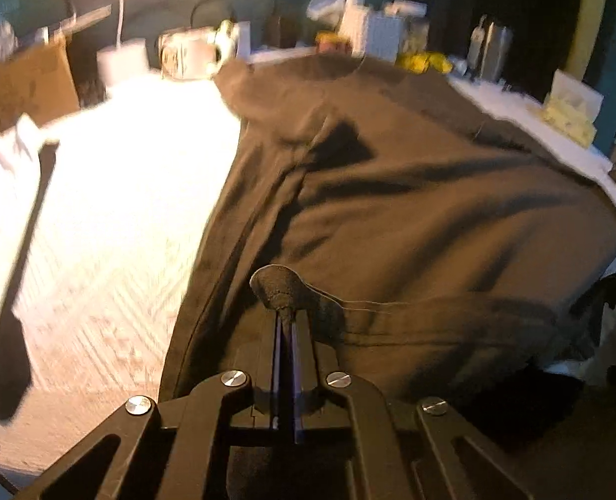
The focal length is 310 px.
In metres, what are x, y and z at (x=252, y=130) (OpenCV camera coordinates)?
(-0.051, -0.112, 0.268)

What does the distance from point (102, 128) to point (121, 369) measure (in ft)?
1.005

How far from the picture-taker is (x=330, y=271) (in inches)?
7.33

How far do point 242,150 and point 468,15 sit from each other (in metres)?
0.785

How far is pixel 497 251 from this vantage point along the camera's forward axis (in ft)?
0.672

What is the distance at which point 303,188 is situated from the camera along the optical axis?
22.8 cm

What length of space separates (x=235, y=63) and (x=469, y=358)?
396 mm

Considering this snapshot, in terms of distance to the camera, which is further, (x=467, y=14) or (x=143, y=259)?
(x=467, y=14)

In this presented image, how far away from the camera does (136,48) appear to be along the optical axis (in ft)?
1.185

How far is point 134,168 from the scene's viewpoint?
0.797 feet

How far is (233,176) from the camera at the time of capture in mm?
219

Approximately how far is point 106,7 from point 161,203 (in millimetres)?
345

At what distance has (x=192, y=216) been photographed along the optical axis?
0.210 metres

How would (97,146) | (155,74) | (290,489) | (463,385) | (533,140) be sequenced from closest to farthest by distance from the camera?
(290,489), (463,385), (97,146), (533,140), (155,74)

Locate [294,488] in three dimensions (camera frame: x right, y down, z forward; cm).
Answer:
(-0.4, 10.6, 10.5)

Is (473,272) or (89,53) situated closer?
(473,272)

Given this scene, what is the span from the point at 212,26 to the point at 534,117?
2.067 ft

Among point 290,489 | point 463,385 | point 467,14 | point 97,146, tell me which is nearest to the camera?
point 290,489

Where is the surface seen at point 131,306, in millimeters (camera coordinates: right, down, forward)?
(-105, 35, 159)

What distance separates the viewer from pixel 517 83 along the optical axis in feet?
1.817

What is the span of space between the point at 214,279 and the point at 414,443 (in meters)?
0.135

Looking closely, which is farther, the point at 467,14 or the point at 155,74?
the point at 467,14

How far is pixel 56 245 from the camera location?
17.7 cm
